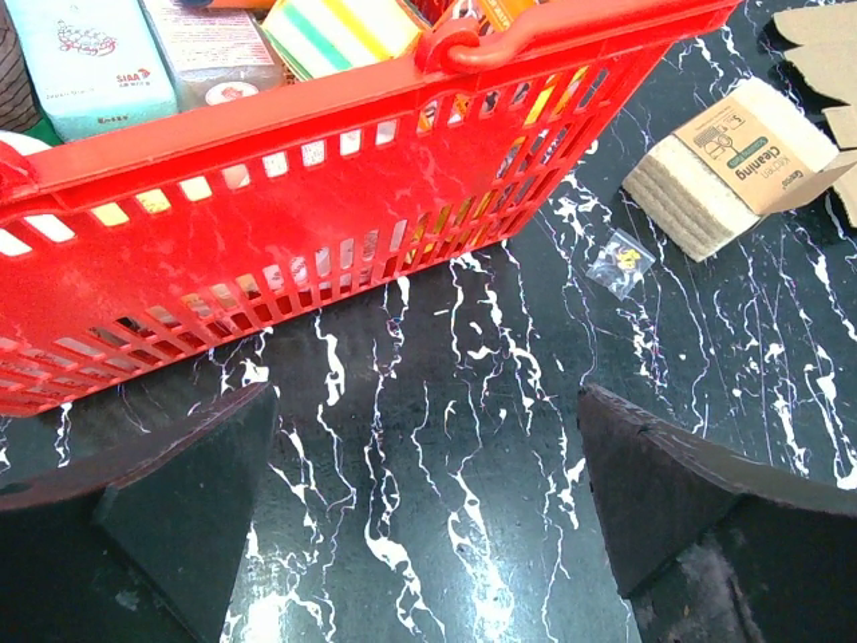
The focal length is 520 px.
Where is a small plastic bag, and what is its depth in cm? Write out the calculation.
Position in the image: (623, 261)
Endpoints: (600, 250), (640, 279)
Size in the image = sqrt((640 - 600)^2 + (279 - 250)^2) = 49 px
True size ≈ 4.0 cm
Depth = focal length * true size / size in the image = 520 * 4.0 / 49 = 42.4 cm
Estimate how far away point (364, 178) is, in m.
0.239
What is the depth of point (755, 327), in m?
0.428
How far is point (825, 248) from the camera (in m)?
0.465
